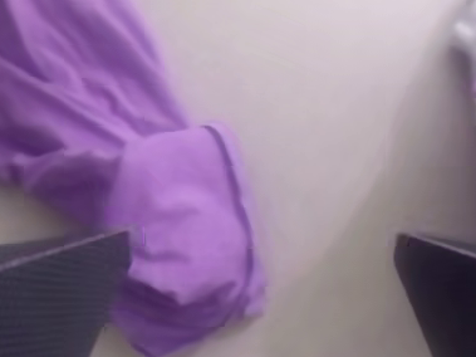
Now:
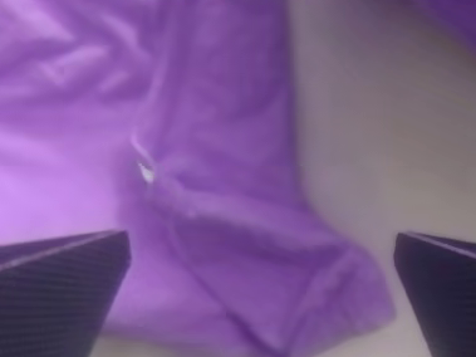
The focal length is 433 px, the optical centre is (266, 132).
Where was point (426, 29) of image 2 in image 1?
out of view
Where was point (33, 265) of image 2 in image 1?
on the gripper
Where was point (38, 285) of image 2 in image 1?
on the gripper
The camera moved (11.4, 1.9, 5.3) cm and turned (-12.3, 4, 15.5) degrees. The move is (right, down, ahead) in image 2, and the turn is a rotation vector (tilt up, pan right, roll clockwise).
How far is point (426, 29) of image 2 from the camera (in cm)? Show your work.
In image 1: out of view, so can't triangulate
Depth by eye ≈ 26.9 cm
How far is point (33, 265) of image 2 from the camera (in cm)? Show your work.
In image 1: it moves with the camera, so can't triangulate
Depth by eye ≈ 6.4 cm
